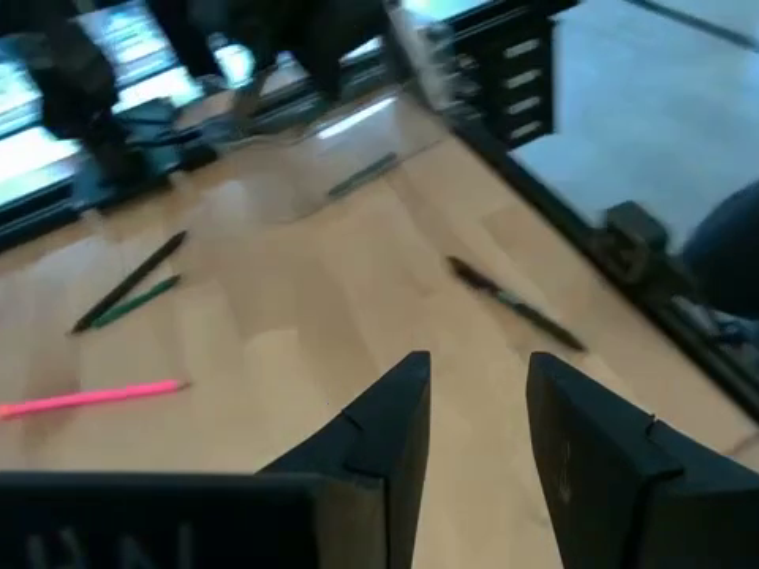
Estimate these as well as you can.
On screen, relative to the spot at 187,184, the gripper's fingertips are lower.
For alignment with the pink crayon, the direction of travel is left.
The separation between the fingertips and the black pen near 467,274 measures 33 cm.
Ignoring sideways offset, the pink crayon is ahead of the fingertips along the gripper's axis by 27 cm.
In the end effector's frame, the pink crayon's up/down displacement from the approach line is 18 cm down.
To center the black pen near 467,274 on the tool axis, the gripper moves 2 cm right and 8 cm down.
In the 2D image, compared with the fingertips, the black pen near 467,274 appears higher.
